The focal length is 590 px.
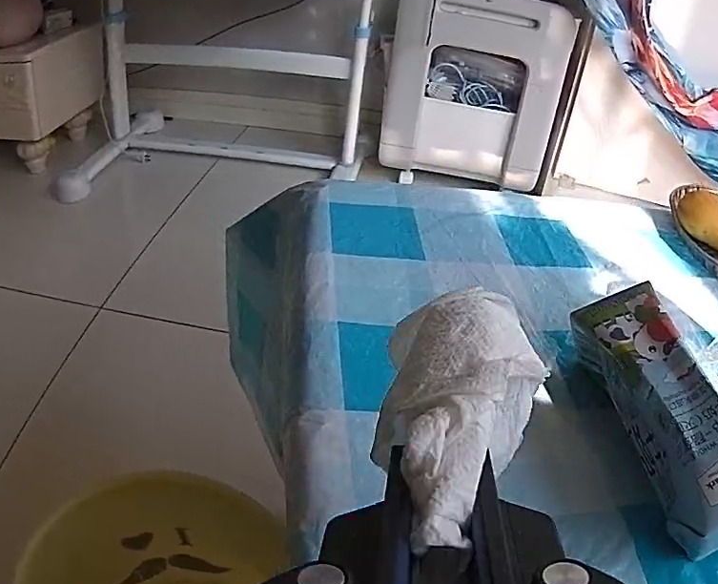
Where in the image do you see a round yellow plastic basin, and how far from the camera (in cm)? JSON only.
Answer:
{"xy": [149, 570], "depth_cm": 46.5}

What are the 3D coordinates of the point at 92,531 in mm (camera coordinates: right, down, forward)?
(-213, 182, 398)

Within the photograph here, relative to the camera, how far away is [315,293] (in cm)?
30.9

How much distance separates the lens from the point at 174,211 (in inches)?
46.21

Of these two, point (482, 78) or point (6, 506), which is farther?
point (482, 78)

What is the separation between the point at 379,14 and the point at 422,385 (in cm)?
120.9

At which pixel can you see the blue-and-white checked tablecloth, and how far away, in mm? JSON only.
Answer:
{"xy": [397, 240], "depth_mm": 357}

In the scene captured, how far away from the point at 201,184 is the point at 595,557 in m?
1.203

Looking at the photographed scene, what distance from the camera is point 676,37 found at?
971 millimetres

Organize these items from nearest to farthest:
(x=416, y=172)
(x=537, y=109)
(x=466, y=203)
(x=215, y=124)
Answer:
(x=466, y=203)
(x=537, y=109)
(x=416, y=172)
(x=215, y=124)

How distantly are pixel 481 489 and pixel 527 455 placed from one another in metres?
0.158

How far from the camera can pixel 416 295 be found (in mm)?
319

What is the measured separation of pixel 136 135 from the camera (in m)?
1.390

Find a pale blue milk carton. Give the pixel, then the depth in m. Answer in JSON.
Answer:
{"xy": [683, 427], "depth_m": 0.195}

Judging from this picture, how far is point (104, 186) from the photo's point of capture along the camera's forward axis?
123.1 cm

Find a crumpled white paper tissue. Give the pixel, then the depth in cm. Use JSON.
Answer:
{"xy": [459, 403], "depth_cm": 11.2}

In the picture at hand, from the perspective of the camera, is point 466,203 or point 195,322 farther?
point 195,322

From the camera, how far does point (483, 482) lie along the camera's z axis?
0.098 metres

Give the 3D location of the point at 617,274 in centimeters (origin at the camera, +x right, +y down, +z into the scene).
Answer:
(16.8, -1.3, 35.8)

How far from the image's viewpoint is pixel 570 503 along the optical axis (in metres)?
0.222

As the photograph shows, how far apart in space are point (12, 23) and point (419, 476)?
1429mm
